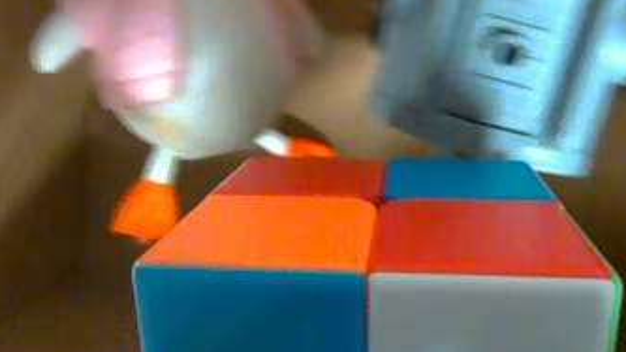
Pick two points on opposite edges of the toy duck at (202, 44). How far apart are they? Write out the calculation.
Physical size: about 8.1 cm
Endpoints: (32, 56), (325, 37)
Apparent size = sqrt((325 - 32)^2 + (56 - 37)^2) = 294 px
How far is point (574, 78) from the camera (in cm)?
11.1
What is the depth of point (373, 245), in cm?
6.8
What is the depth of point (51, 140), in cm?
18.7
